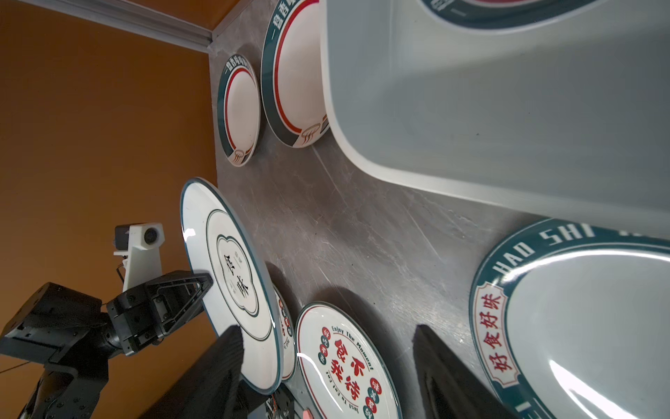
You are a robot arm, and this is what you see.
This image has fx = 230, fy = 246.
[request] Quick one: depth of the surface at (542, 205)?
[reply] 4.0 in
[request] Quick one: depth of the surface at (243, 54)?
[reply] 18.7 in
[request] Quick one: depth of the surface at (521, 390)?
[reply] 7.3 in
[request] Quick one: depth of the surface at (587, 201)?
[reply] 3.7 in
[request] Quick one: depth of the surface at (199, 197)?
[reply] 9.2 in
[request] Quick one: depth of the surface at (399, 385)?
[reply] 11.1 in
